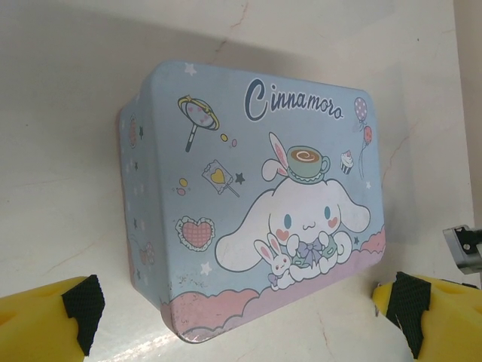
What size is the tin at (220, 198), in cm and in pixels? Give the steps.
Physical size ≈ 17.5 cm
Opposite edges: (124, 206), (380, 187)
Size in pixels = √((380 − 124)² + (206 − 187)²) = 257 px
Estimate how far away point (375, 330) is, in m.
0.335
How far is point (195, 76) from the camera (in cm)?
13.3
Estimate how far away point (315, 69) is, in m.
0.296
